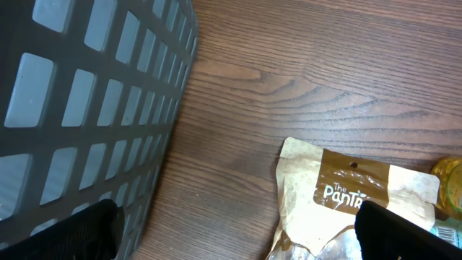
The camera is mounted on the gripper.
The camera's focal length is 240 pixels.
**What's the horizontal offset of the bag near 353,195 from the tool tip in this view? A rough figure will do.**
About 12 cm right, I think.

**find the forward offset of the bag near 353,195 from the fingertips along the approach axis
A rough figure will do.**
11 cm more.

